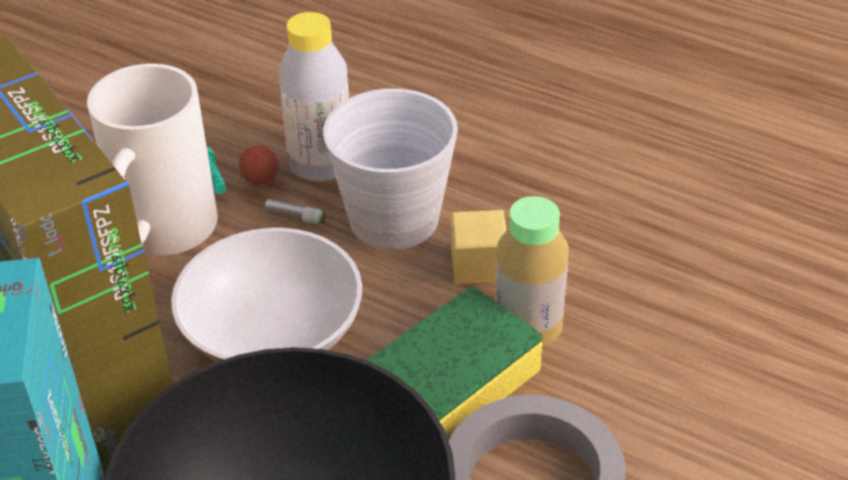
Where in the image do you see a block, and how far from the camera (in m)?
[475,245], 0.872 m

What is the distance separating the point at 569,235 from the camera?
0.930 meters

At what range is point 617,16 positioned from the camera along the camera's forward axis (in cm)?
113.2

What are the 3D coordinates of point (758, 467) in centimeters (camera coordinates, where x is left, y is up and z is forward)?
(-19.9, -13.5, 78.0)

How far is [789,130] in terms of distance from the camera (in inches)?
39.91

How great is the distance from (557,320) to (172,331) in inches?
9.99

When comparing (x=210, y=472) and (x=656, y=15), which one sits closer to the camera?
(x=210, y=472)

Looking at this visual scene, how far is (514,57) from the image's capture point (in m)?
1.090

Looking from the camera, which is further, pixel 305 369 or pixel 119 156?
pixel 119 156

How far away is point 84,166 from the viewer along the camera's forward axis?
0.669 metres

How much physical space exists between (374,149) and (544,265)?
0.193m

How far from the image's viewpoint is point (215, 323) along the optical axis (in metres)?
0.864

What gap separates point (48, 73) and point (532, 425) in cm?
53.8

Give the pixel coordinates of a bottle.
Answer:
[310, 93]

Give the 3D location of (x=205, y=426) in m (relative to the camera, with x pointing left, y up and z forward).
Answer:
(0.126, -0.107, 0.753)

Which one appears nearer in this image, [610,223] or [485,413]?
[485,413]

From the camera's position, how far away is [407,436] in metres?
0.740

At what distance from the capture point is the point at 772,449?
790mm

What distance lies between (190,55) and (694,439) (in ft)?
1.788
